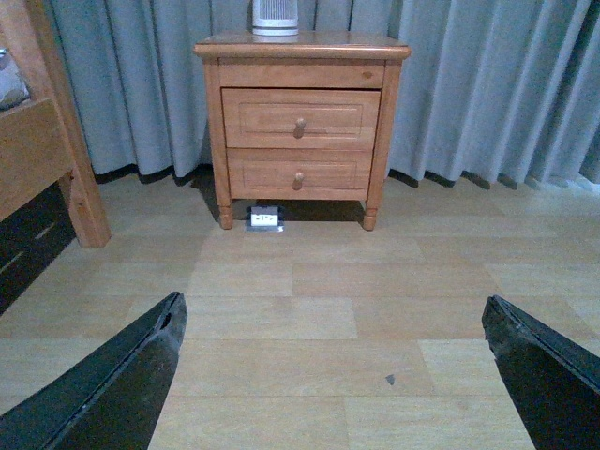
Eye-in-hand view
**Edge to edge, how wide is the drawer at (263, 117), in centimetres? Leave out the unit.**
13.4

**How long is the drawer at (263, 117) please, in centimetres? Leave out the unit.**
36.5

